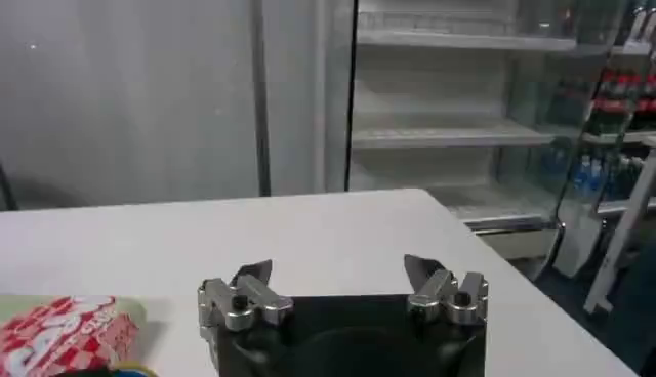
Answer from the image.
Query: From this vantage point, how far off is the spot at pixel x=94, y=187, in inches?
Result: 68.9 in
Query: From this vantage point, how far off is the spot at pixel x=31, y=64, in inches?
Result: 58.9 in
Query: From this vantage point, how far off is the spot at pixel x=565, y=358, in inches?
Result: 12.7 in
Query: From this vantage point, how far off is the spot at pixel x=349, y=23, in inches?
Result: 40.7 in
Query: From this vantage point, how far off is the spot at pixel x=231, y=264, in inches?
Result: 17.3 in
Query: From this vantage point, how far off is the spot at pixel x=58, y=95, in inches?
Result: 61.5 in
